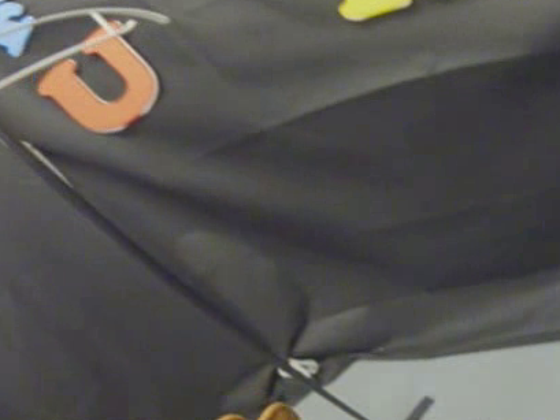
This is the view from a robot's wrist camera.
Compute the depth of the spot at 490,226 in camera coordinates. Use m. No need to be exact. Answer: Approximately 1.03 m.
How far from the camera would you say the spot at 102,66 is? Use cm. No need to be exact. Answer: Approximately 85 cm.
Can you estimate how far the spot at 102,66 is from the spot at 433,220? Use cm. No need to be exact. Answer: Approximately 87 cm.
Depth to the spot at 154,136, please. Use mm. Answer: Approximately 960 mm.
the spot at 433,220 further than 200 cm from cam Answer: No.
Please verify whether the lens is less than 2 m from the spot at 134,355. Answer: Yes.
